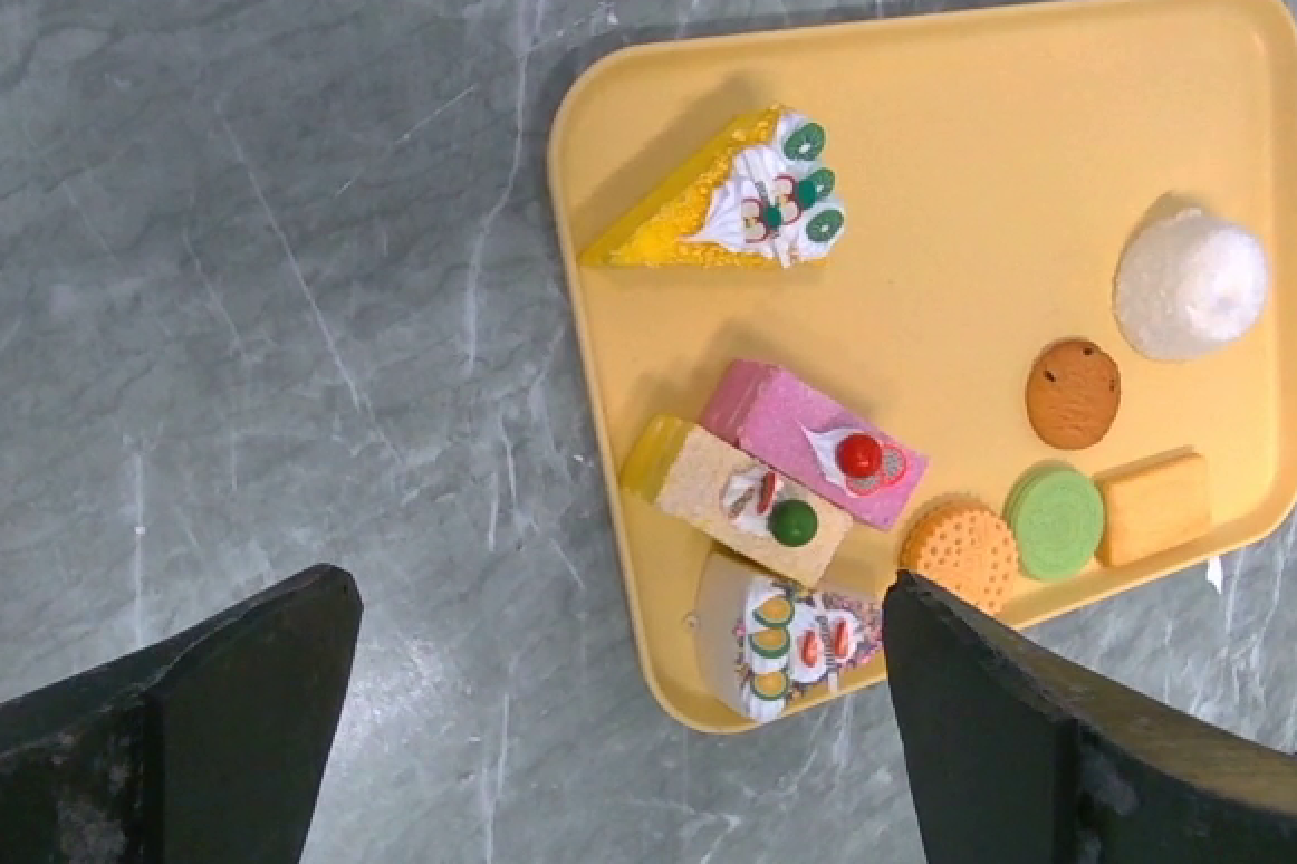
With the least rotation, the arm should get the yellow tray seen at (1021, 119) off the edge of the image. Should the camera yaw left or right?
left

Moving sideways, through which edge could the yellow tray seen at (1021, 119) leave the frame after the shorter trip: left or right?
right

